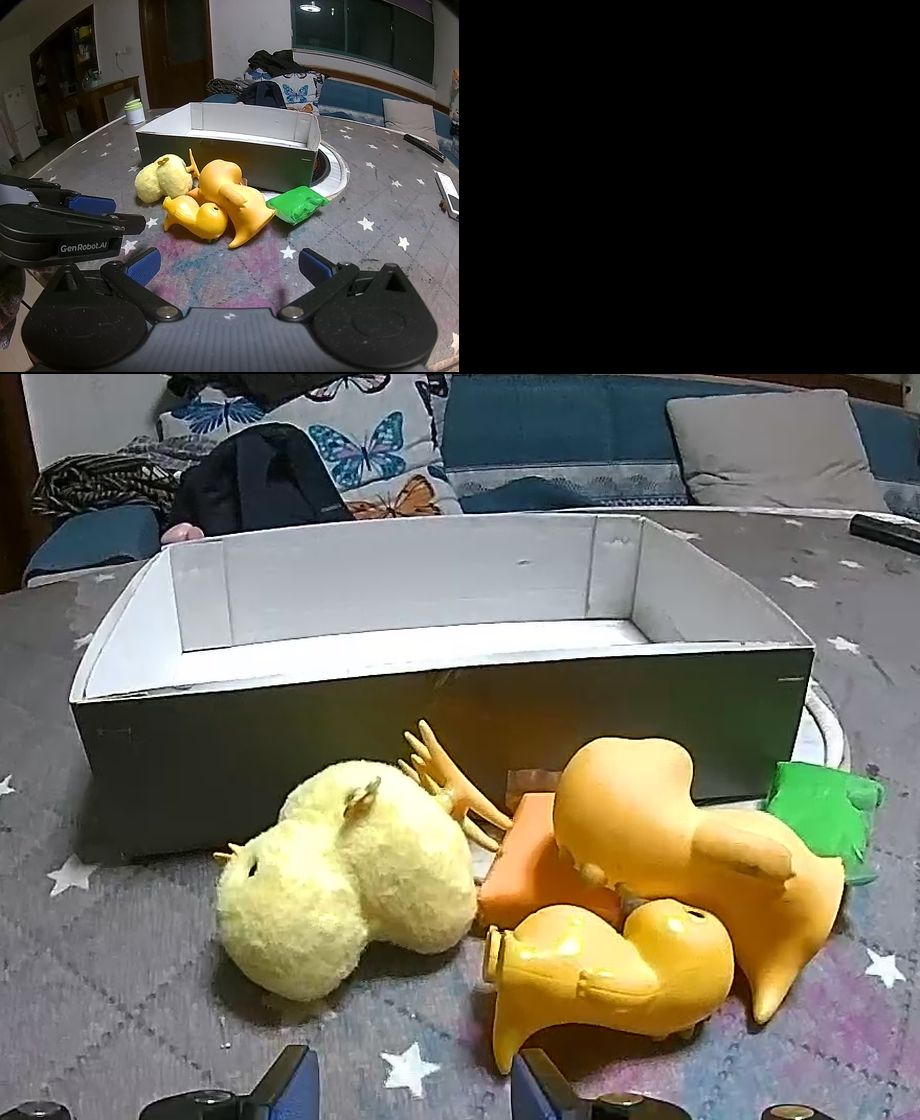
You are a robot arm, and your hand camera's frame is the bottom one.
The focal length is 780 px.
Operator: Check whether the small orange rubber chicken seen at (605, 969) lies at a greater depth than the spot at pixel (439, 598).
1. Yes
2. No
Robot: 2.
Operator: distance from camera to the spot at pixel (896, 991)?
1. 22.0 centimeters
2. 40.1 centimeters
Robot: 1.
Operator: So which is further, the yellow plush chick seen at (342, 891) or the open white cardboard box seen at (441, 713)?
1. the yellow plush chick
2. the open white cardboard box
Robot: 2.
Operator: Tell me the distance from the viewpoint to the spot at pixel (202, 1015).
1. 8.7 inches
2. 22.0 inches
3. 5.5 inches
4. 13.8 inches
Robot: 1.
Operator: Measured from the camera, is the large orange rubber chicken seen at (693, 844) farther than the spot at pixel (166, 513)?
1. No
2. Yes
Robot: 1.
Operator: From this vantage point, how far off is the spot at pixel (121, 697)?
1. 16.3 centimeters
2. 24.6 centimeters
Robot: 2.
